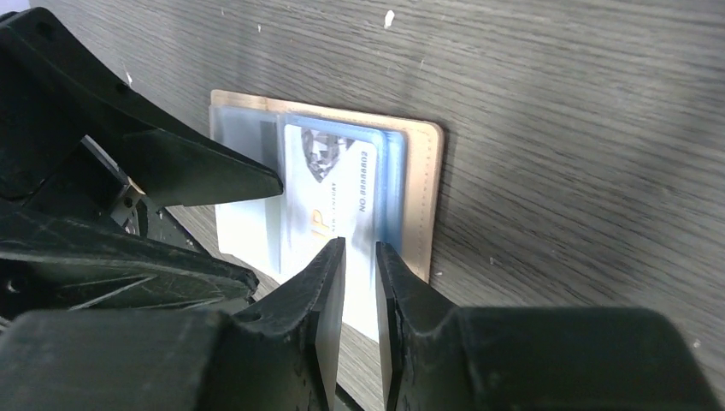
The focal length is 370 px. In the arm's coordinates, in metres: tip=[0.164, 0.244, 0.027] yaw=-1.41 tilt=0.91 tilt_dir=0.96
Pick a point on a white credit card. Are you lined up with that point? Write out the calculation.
White credit card: at (331, 162)
Going straight down, the gripper lands at: (371, 242)
Gap right in the image ≈ -0.022 m
Gap up in the image ≈ 0.032 m
Image right, in the arm's axes = (cos(yaw), sin(yaw)) = (cos(-1.41), sin(-1.41)) = (0.160, -0.987)
Image up, in the arm's axes = (-sin(yaw), cos(yaw)) = (0.987, 0.160)
Move = gap right × image right + gap up × image up = -0.022 × (0.160, -0.987) + 0.032 × (0.987, 0.160) = (0.028, 0.027) m
New position = tip + move = (0.164, 0.244) + (0.028, 0.027) = (0.192, 0.271) m
Distance to move = √(0.028² + 0.027²) = 0.039 m
Lined up (within 0.02 m)? 0.039 ≥ 0.02, so no
